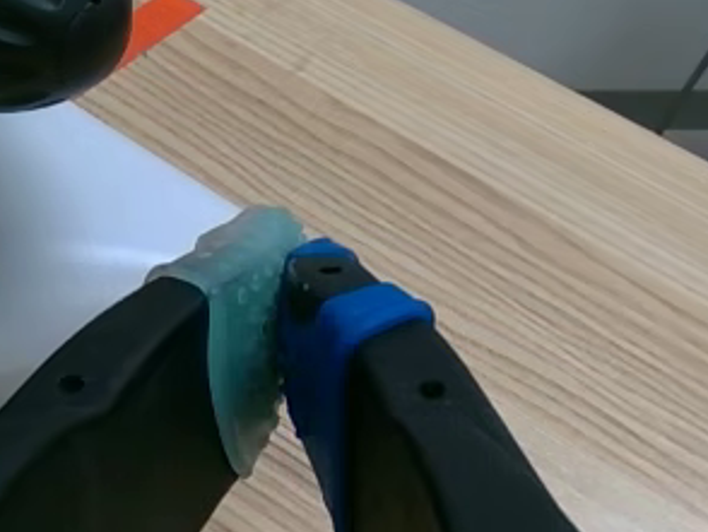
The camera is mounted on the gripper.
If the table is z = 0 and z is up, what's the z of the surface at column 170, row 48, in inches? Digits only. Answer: 0.0
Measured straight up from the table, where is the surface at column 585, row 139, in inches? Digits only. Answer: 0.0
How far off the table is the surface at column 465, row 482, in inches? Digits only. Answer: 6.9
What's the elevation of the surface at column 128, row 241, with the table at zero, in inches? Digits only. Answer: 2.1
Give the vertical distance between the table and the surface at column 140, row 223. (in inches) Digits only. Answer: 2.1
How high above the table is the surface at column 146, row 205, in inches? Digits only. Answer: 2.1
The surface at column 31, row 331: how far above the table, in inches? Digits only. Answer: 1.8
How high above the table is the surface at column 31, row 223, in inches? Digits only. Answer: 2.2
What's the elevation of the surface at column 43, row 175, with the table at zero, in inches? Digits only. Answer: 2.3
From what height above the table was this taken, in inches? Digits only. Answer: 9.6
